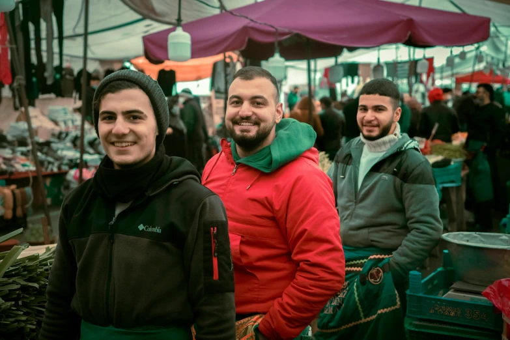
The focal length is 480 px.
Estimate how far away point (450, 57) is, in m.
10.574
